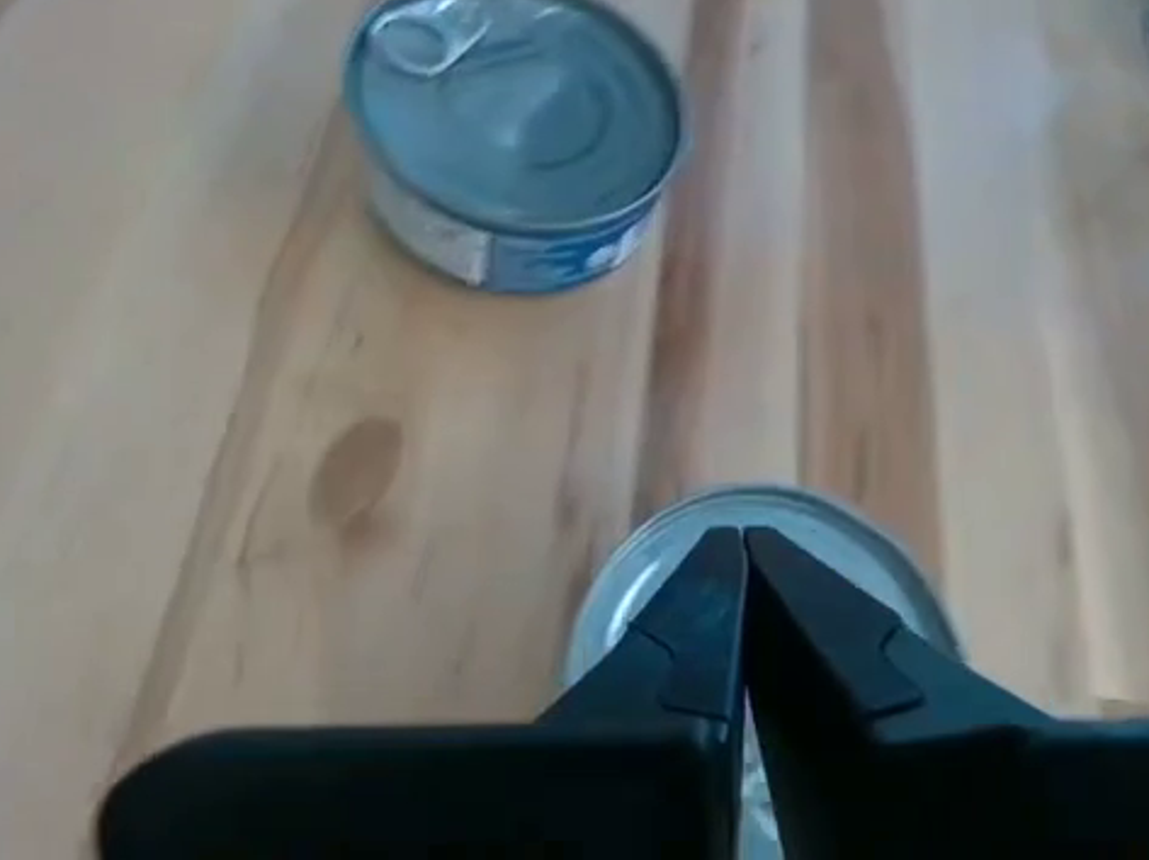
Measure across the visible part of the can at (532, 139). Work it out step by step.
True span: about 8.0 cm
Endpoints: (363, 139), (683, 139)
Span in pixels = 683 - 363 = 320 px
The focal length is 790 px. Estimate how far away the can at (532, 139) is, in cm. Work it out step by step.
Depth = focal length * true span / span in pixels = 790 * 8.0 / 320 = 19.8 cm
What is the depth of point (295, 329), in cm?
19.4
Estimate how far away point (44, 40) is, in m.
0.21
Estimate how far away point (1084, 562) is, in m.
0.23
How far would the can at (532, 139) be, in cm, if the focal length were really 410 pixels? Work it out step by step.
Depth = focal length * true span / span in pixels = 410 * 8.0 / 320 = 10.2 cm
